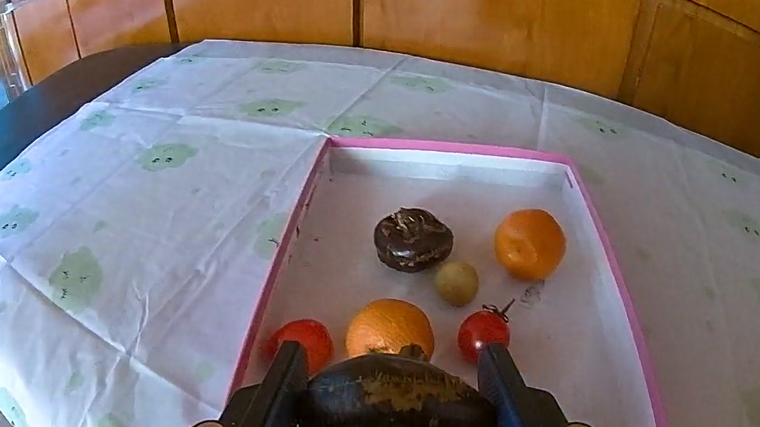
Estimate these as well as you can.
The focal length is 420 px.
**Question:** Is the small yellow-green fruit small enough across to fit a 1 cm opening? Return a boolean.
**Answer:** False

